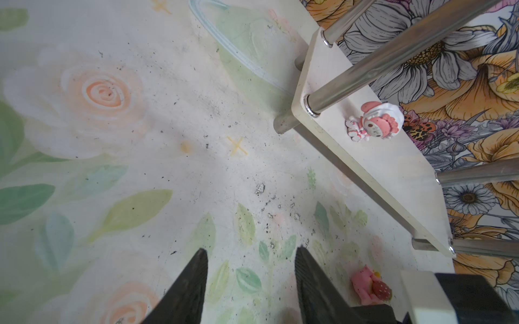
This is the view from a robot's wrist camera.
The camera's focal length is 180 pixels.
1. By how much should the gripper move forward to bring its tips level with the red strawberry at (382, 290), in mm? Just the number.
89
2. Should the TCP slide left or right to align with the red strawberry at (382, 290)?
right
